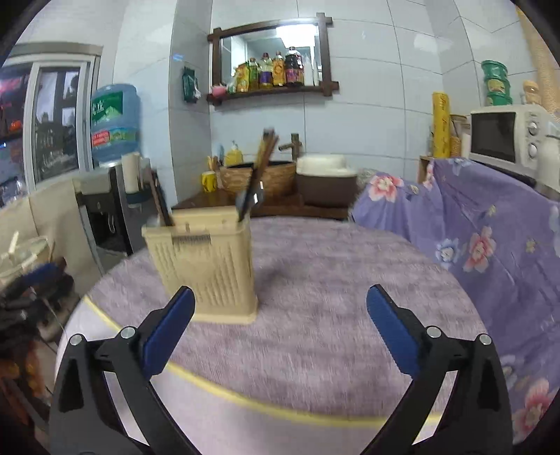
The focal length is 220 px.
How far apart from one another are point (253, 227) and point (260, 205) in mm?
235

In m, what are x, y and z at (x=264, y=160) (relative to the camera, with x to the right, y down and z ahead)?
(-0.018, -0.073, 0.232)

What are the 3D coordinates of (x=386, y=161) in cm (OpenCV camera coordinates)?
(61.1, -37.4, 110.3)

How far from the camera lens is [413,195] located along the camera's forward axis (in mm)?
702

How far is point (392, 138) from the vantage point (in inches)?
41.11

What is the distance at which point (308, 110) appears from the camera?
3.555 ft

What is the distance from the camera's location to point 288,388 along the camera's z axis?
7.60 inches

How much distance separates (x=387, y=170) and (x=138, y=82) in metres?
1.503

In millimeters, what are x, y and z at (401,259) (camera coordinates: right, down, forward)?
(263, 74, 411)

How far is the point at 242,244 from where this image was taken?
24.7cm

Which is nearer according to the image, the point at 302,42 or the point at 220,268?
the point at 220,268

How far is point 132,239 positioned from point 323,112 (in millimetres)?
1203

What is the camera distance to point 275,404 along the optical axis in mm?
174

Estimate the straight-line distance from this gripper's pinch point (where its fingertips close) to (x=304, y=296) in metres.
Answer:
0.236

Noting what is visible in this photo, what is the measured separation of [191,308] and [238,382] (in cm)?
17.2

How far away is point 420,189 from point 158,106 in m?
1.250

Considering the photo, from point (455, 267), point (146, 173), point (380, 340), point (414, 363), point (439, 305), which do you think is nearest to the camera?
point (414, 363)

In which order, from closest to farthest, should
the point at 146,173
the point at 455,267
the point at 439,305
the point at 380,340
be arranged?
the point at 380,340, the point at 439,305, the point at 455,267, the point at 146,173

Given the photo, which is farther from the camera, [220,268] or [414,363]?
[220,268]

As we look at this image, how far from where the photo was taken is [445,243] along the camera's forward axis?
70.5 centimetres

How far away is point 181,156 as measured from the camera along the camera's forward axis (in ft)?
3.211

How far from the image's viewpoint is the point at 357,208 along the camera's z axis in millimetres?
770

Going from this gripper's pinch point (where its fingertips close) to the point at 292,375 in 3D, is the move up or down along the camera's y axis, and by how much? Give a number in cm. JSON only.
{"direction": "down", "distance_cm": 14.1}

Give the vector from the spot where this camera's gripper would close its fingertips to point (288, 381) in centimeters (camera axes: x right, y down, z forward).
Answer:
(0.8, 14.4, 7.3)

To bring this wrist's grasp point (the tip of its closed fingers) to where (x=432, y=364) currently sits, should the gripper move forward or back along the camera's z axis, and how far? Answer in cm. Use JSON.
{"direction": "back", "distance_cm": 8.3}

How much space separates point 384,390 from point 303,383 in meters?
0.095

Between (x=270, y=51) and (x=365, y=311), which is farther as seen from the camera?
(x=270, y=51)
